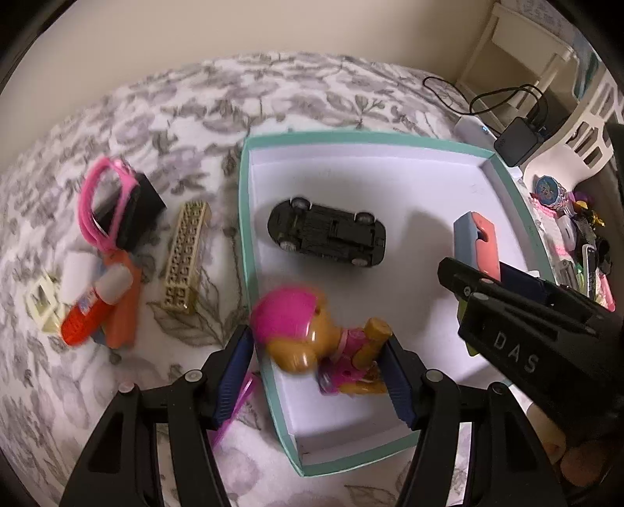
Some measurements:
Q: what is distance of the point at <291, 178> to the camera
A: about 0.188 meters
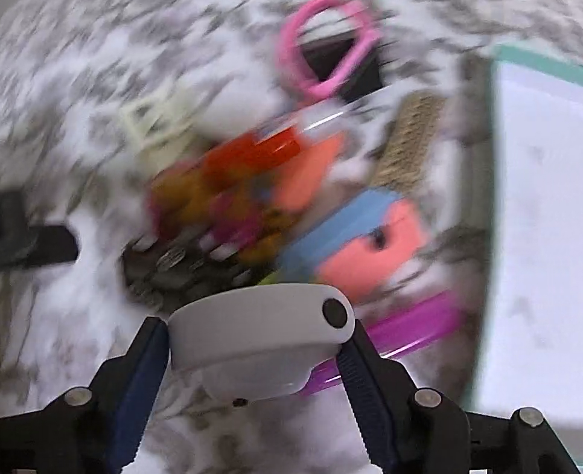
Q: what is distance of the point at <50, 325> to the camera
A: about 0.197 meters
